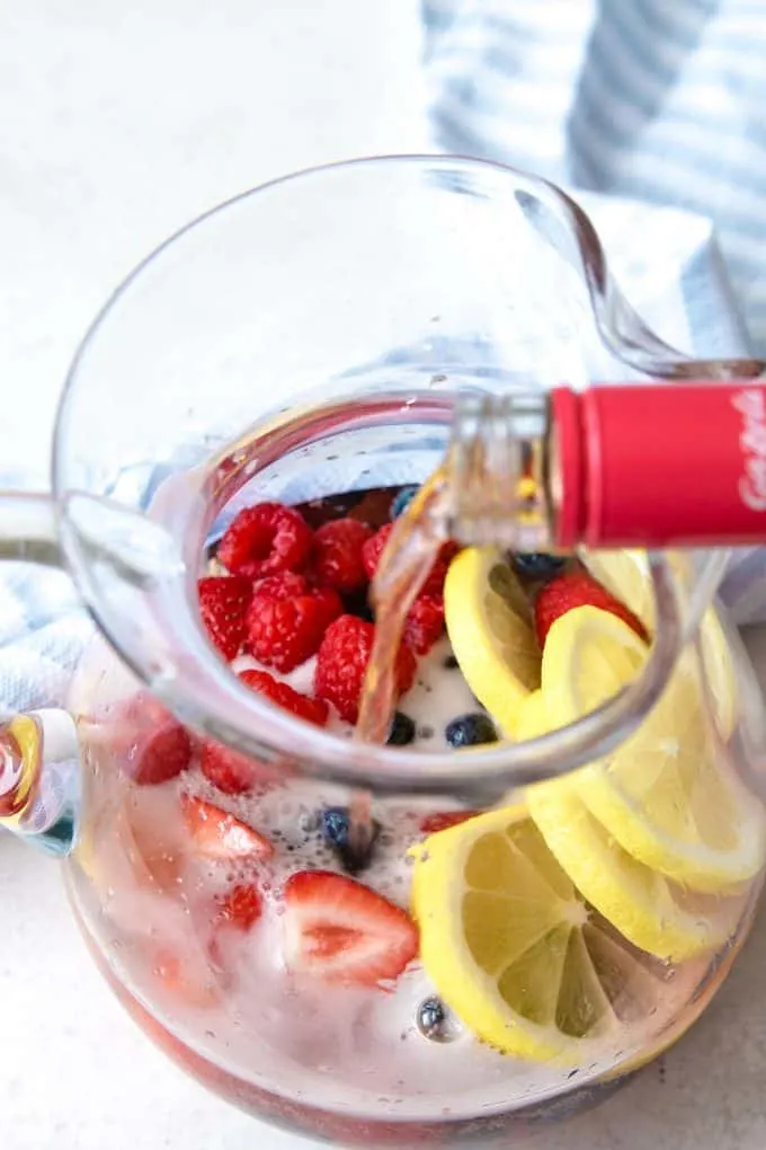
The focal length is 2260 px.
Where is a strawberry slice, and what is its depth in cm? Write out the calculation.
Location: (345, 930)
Edges: (285, 903), (410, 961)
Apparent size = sqrt((410 - 285)**2 + (961 - 903)**2) = 138 px
Physical size ~ 2.8 cm
Distance from the camera = focal length * physical size / apparent size = 2260 * 2.8 / 138 = 45.9 cm
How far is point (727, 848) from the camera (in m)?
0.464
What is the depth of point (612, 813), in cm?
44.4
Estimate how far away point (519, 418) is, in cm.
38.4
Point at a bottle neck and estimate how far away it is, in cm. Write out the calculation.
Location: (501, 471)
Edges: (497, 396), (505, 547)
Apparent size = sqrt((505 - 497)**2 + (547 - 396)**2) = 151 px
Physical size ~ 2.6 cm
Distance from the camera = focal length * physical size / apparent size = 2260 * 2.6 / 151 = 38.9 cm
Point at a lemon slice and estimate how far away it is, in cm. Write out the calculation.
Location: (525, 944)
Edges: (428, 839), (620, 1047)
Apparent size = sqrt((620 - 428)**2 + (1047 - 839)**2) = 283 px
Physical size ~ 5.7 cm
Distance from the camera = focal length * physical size / apparent size = 2260 * 5.7 / 283 = 45.5 cm
